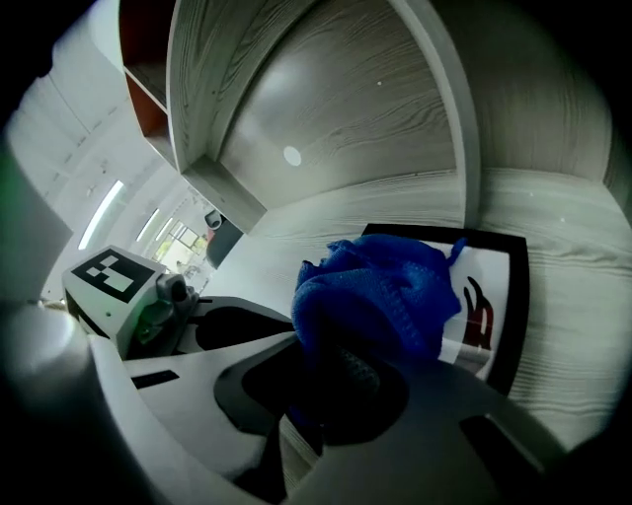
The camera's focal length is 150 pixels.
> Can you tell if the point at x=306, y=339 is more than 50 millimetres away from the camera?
Yes.
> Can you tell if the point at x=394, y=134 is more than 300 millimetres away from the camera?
No.
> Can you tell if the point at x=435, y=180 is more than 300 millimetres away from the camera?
No.
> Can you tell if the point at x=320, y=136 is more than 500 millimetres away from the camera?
No.
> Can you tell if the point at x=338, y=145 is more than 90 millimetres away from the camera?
Yes.
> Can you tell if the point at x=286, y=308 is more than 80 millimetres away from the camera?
Yes.
